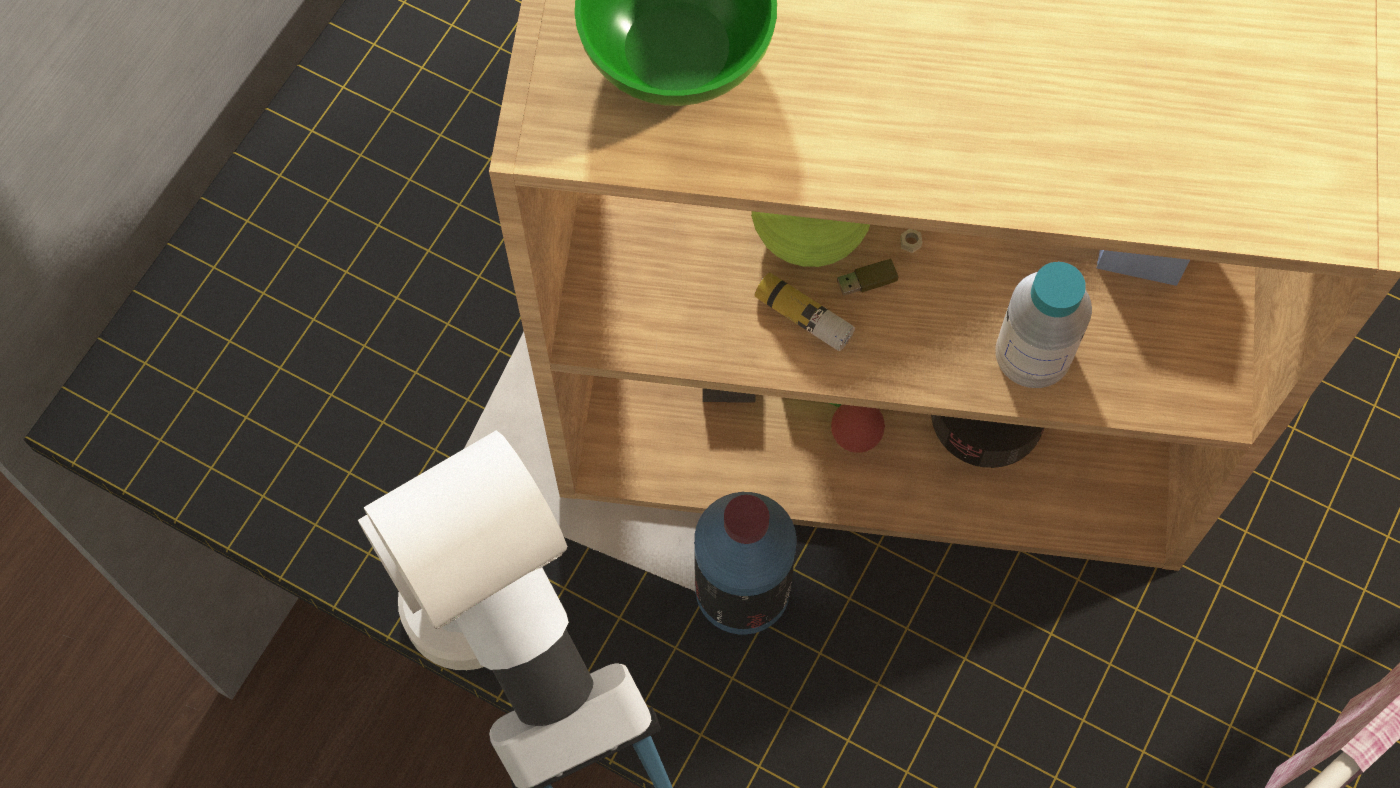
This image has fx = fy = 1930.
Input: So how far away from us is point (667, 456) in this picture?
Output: approximately 145 cm
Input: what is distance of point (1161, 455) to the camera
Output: approximately 145 cm
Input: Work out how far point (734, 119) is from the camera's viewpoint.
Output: approximately 100 cm
